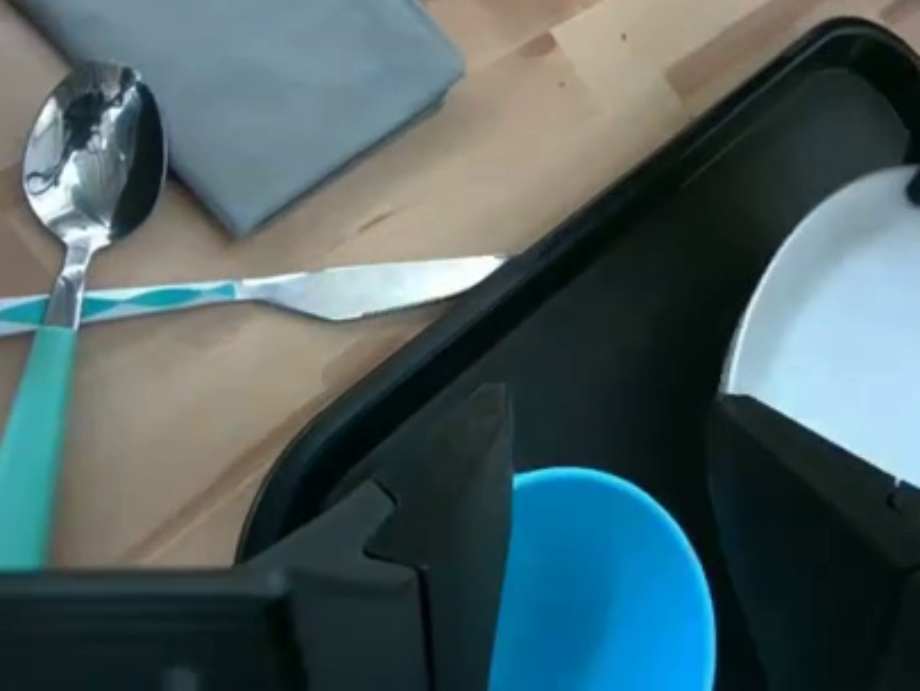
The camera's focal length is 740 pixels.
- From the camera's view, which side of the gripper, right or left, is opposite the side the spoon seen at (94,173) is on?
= right
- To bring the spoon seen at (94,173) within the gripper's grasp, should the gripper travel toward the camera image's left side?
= yes
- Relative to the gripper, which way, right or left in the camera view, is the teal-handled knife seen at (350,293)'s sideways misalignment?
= left
